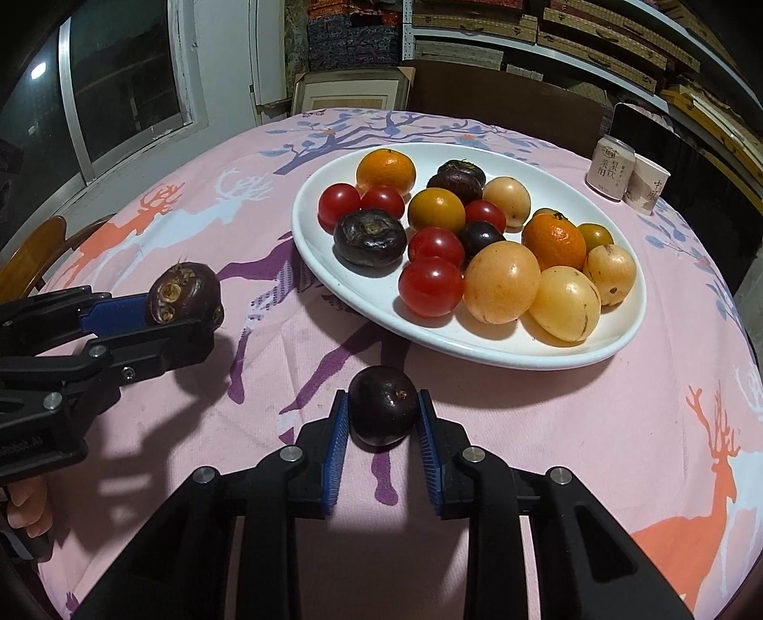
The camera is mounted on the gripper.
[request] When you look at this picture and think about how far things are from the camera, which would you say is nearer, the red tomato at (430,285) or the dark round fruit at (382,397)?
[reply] dark round fruit
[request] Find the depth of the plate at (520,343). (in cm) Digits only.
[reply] 14.1
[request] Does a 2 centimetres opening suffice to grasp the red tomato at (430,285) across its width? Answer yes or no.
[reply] no
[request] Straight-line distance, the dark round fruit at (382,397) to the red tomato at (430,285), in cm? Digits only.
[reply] 5.5
